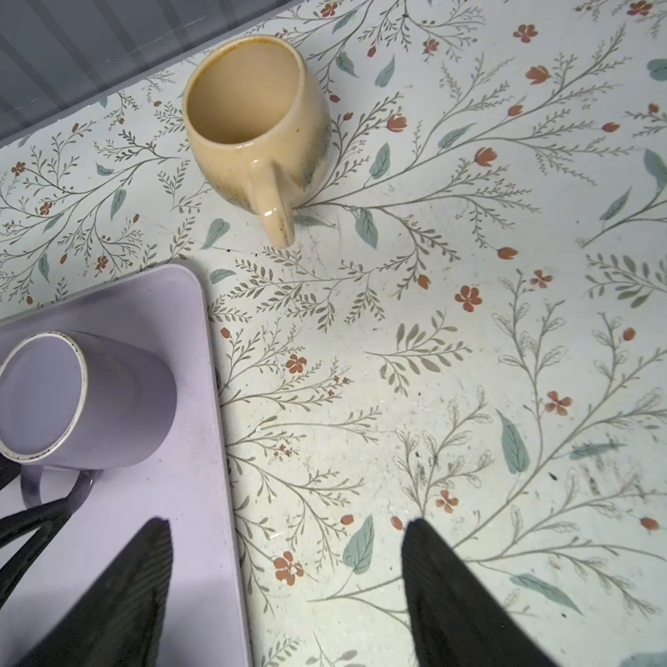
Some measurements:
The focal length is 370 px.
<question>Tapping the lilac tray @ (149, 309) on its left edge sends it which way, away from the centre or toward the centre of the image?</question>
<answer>toward the centre</answer>
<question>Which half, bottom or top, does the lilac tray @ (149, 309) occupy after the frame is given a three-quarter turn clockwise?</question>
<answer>bottom</answer>
